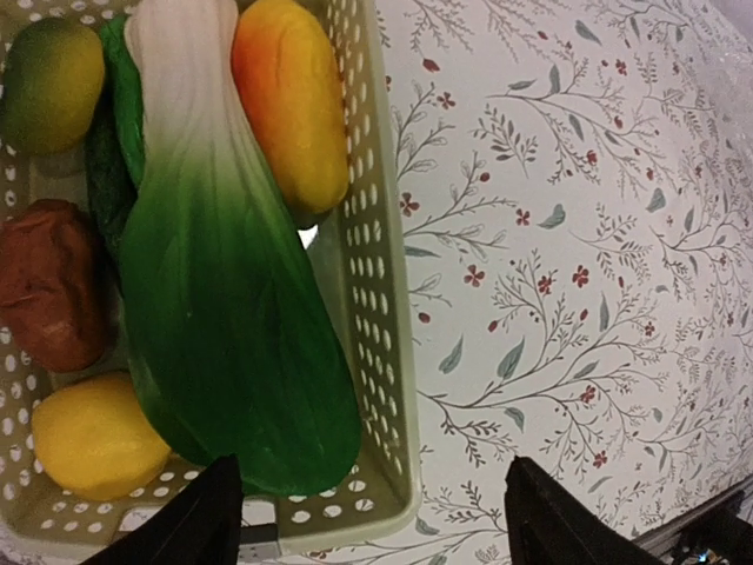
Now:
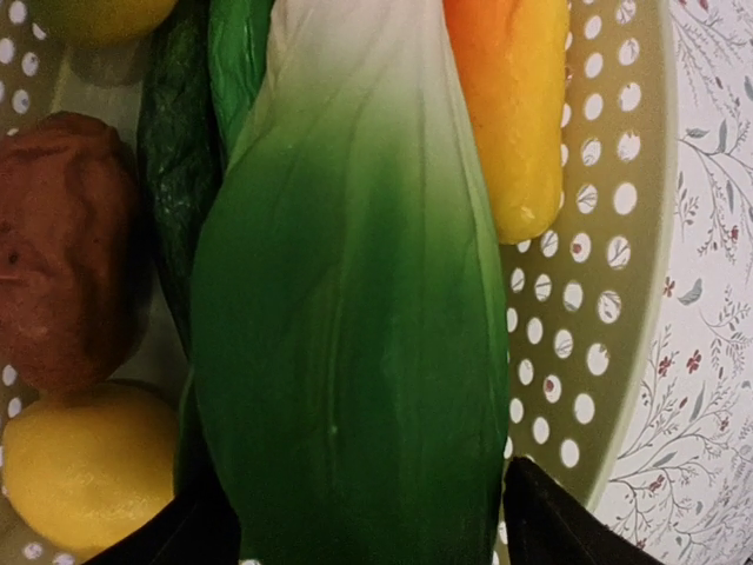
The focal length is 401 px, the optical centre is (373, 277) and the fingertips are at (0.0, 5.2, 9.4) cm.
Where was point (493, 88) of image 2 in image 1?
[275, 121]
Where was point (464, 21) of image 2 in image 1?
[251, 87]
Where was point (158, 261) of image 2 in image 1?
[114, 277]
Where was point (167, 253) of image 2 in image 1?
[119, 270]
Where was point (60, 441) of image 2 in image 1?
[72, 404]
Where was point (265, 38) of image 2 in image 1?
[142, 131]
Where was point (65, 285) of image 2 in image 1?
[61, 295]
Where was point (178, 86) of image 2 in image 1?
[105, 169]
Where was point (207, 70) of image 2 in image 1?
[121, 154]
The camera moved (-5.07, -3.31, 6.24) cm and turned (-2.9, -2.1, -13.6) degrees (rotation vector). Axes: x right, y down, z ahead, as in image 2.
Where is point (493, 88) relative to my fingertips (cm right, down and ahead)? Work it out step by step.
In image 1: (275, 121)
Lens distortion: too large to triangulate
Estimated depth ~ 9.7 cm
Right of the camera ~ 3.3 cm
Down from the camera ~ -5.1 cm
From the fingertips = (right, down, depth) - fingertips = (3.3, -5.1, 9.7) - (0.0, 5.2, 9.4) = (3.3, -10.3, 0.3) cm
If I closed now, would that point be between the fingertips? no
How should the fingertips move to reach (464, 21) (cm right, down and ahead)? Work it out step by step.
In image 1: (251, 87)
Lens distortion: too large to triangulate
Estimated depth ~ 9.4 cm
Right of the camera ~ 2.5 cm
Down from the camera ~ -7.1 cm
From the fingertips = (right, down, depth) - fingertips = (2.5, -7.1, 9.4) - (0.0, 5.2, 9.4) = (2.5, -12.3, 0.0) cm
If I closed now, would that point be between the fingertips? no
